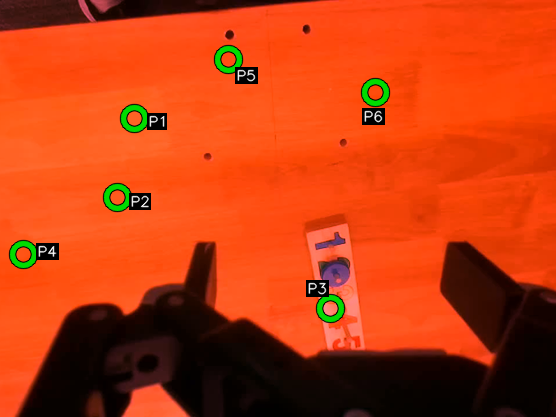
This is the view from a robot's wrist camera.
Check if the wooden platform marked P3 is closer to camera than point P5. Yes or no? no
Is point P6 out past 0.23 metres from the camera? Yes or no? yes
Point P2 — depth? 0.497 metres
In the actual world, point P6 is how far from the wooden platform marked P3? 0.294 metres
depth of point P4 0.513 metres
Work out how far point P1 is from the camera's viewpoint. 0.462 metres
